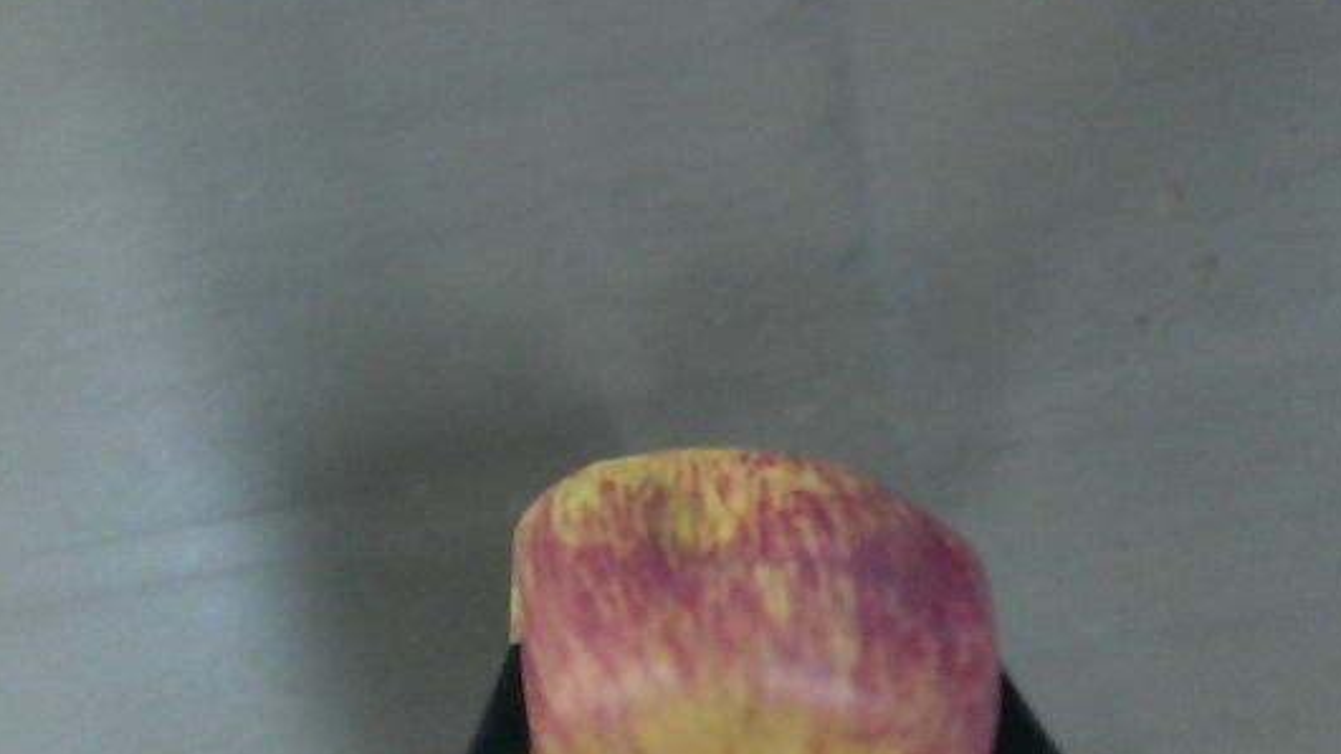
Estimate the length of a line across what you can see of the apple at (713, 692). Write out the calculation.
Actual span ≈ 4.9 cm
Endpoints: (525, 692), (998, 692)
Span in the image = 998 - 525 = 473 px
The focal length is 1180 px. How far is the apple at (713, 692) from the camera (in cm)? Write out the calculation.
Distance = focal length · actual span / span in the image = 1180 · 4.9 / 473 = 12.2 cm
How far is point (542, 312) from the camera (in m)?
0.191
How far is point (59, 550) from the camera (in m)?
0.204
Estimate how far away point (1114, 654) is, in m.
0.199
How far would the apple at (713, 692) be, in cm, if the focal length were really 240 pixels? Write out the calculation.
Distance = focal length · actual span / span in the image = 240 · 4.9 / 473 = 2.5 cm
